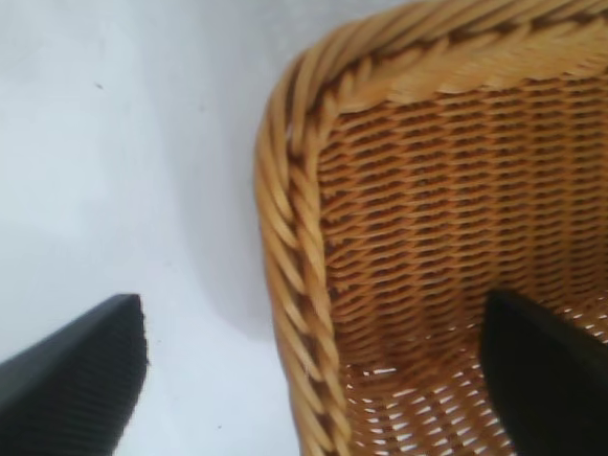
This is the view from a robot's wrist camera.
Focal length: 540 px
- The surface at column 311, row 130 to the surface at column 527, row 331, how far? Answer in cm.
= 6
- What's the 3D distance the basket near column 293, row 241 to the surface at column 61, row 419? Answer in cm.
= 6
- Tell me the depth offset from the basket near column 293, row 241 to the surface at column 221, row 91. Answer in cm.
= 9
- What's the 3D distance the surface at column 147, row 44 to the surface at column 138, row 389? Answer in cm.
= 13
- Would you say the surface at column 527, row 331 sits under 8 cm away from the camera?
= no
- Estimate how far from the lens the surface at column 311, row 130 is. Answer in cm.
= 12
